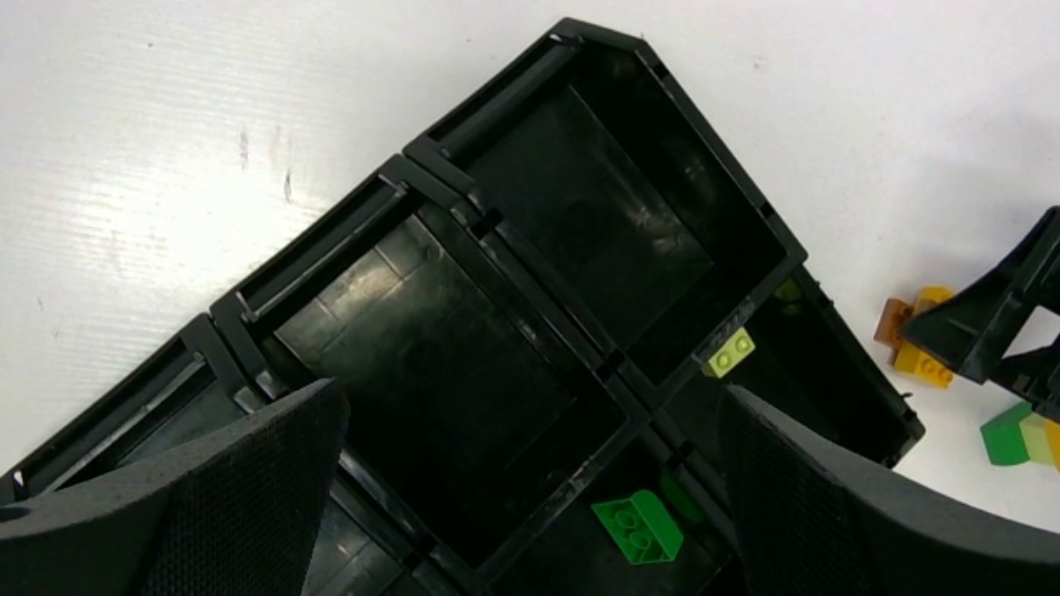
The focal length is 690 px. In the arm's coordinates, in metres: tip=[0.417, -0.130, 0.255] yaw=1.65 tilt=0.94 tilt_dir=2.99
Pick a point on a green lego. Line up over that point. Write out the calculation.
Green lego: at (637, 523)
Going straight down, the gripper lands at: (416, 350)
Error right in the picture ≈ 0.127 m
Error up in the picture ≈ -0.099 m
Picture right, in the arm's axes = (cos(yaw), sin(yaw)) = (cos(1.65), sin(1.65)) = (-0.079, 0.997)
Picture up, in the arm's axes = (-sin(yaw), cos(yaw)) = (-0.997, -0.079)
Move = error right × picture right + error up × picture up = 0.127 × (-0.079, 0.997) + (-0.099) × (-0.997, -0.079) = (0.089, 0.134) m
Goal = tip + move = (0.417, -0.130) + (0.089, 0.134) = (0.506, 0.004) m
Length of the move = √(0.089² + 0.134²) = 0.161 m
Lined up to begin with (within 0.02 m)? 0.161 ≥ 0.02, so no
